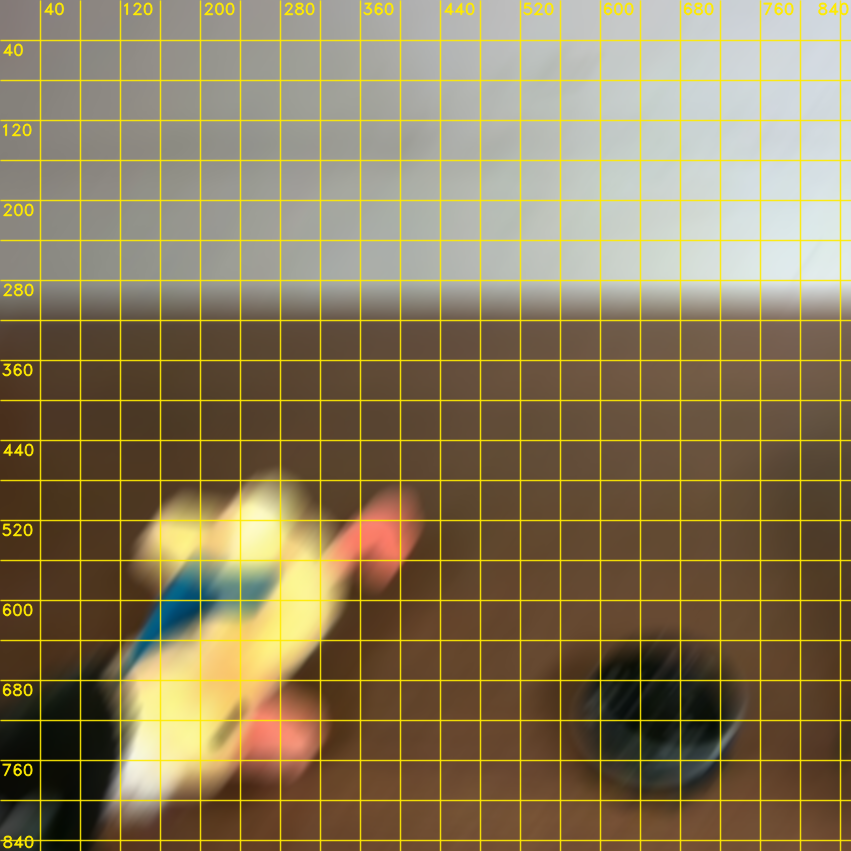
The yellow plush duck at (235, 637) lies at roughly 269 millimetres from the camera.
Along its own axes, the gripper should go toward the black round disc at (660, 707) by 59 millimetres right and 131 millimetres down.
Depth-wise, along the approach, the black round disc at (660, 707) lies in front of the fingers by 124 millimetres.
